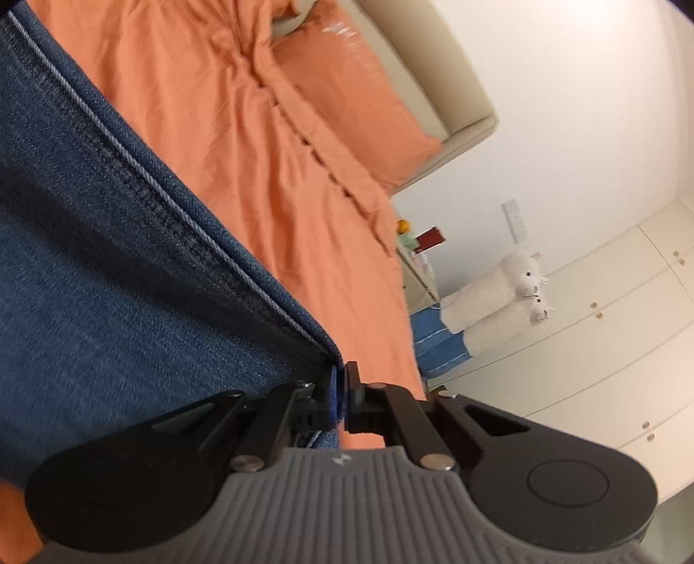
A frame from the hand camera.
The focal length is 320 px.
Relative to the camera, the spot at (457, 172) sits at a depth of 1.32 m.
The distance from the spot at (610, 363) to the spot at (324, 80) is 1.84 m.
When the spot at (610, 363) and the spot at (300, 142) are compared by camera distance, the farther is the spot at (610, 363).
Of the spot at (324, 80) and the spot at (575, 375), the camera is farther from the spot at (575, 375).
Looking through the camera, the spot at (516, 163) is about 1.28 m away.
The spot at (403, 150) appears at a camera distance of 0.95 m.
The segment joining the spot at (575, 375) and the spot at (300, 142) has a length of 1.73 m.
